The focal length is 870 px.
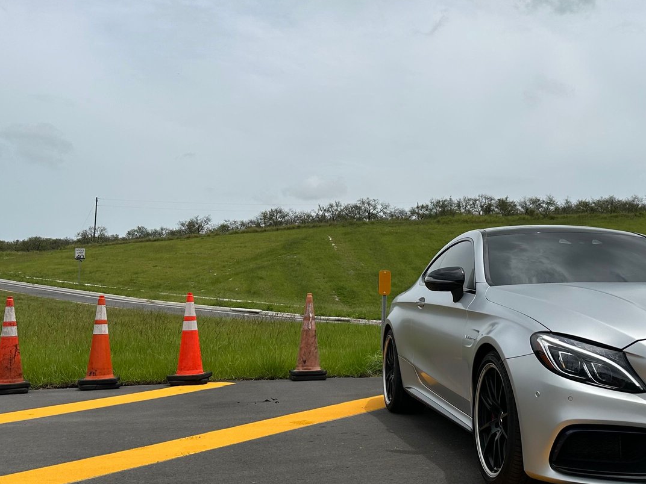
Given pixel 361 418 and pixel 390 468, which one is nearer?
pixel 390 468

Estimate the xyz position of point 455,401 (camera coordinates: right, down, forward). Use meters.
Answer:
(0.84, 1.00, 5.45)

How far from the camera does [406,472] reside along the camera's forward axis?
16.8 feet

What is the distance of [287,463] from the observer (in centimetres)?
544

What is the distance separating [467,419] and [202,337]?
8.56m

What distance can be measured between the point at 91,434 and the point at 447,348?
2861 mm

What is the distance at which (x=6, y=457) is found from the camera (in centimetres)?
596

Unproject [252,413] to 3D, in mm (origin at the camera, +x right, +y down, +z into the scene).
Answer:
(-575, 1444, 7491)

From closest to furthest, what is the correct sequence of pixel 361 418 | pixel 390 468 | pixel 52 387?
pixel 390 468
pixel 361 418
pixel 52 387

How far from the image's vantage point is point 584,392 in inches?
151

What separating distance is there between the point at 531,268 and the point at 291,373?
492 centimetres

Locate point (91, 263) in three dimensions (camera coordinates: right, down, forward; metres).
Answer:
(-17.14, 1.63, 67.79)

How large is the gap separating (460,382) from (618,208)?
68648mm

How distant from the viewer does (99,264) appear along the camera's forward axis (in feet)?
220

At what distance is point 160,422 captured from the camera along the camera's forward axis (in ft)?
23.6

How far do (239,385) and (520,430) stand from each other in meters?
5.72

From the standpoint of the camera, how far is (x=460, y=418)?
17.4 feet

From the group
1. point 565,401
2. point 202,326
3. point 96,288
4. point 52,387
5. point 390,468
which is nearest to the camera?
point 565,401

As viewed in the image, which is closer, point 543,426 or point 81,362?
point 543,426

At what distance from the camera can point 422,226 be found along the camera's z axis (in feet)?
227

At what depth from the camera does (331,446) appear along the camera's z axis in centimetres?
593

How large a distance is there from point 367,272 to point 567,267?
48441 millimetres

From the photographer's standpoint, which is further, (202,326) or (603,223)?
(603,223)
